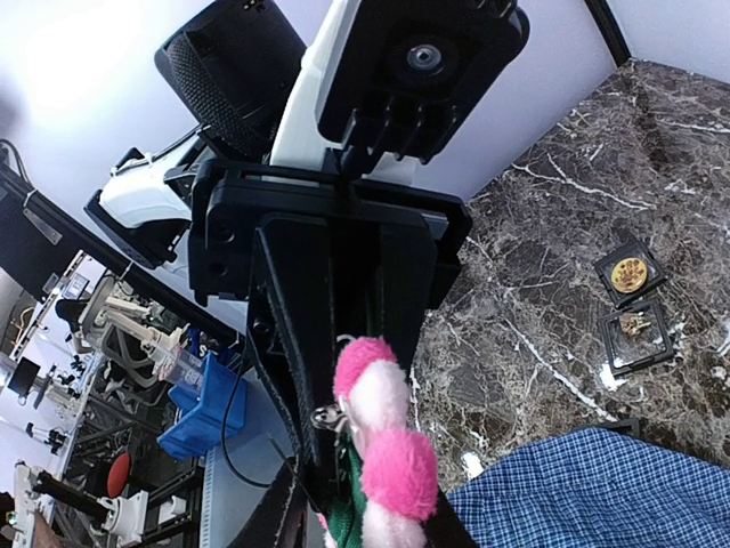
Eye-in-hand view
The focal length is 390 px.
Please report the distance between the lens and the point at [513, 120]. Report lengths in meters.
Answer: 0.610 meters
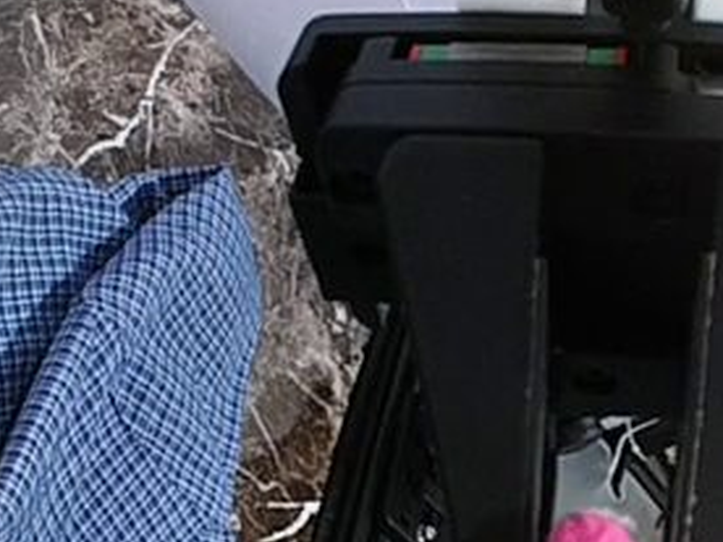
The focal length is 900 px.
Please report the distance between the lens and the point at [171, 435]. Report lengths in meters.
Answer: 0.387 meters
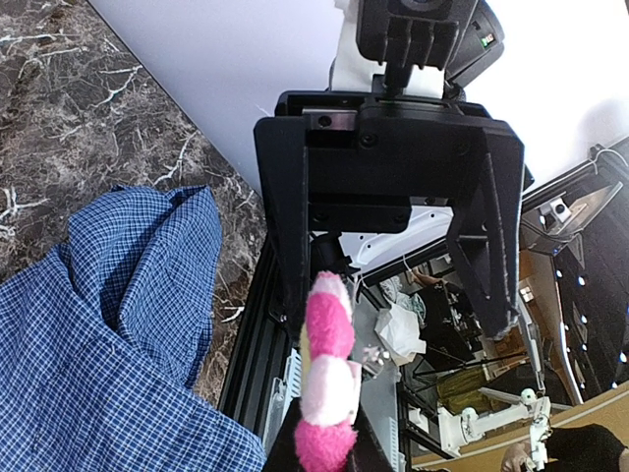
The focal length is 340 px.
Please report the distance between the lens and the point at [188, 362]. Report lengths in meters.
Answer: 0.355 meters
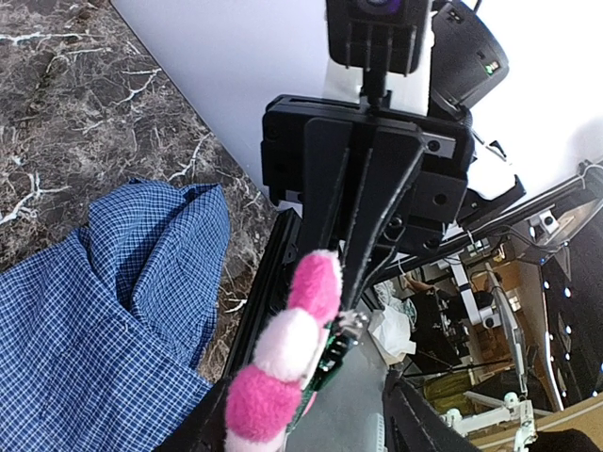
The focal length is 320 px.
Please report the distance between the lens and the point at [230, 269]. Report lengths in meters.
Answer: 0.517 meters
